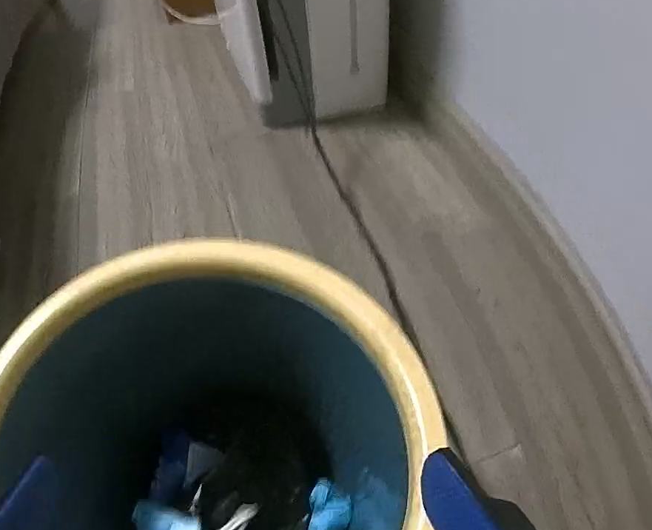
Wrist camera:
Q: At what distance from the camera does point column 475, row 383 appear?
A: Depth: 19.2 in.
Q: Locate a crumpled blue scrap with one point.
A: column 328, row 515
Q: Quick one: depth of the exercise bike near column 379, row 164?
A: I can't spot any exercise bike.
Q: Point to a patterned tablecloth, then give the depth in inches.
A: I can't see the patterned tablecloth here.
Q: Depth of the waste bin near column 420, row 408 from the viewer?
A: 8.0 in, roughly.
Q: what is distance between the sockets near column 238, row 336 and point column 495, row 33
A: I can't find the sockets in this picture.
